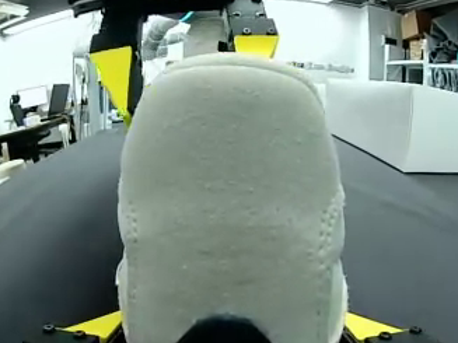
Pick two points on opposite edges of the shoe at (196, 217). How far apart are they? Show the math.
Real span ≈ 6.0 cm
Endpoints: (117, 216), (343, 220)
Span in pixels = sqrt((343 - 117)^2 + (220 - 216)^2) = 226 px
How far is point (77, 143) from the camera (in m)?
0.688
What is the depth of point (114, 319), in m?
0.097
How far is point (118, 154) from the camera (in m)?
0.527
